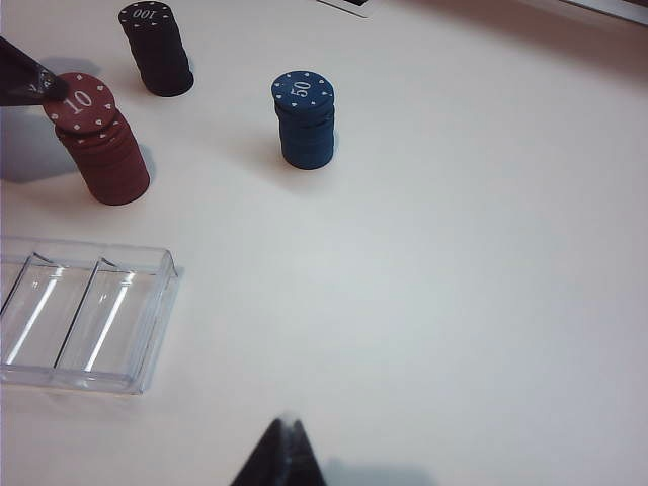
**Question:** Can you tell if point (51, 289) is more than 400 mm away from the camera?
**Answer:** no

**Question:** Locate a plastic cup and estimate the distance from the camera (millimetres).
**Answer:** I can't answer that: there isn't a plastic cup in the photo.

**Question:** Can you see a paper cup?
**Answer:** no

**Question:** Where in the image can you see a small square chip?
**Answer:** I can't find the small square chip in this picture.

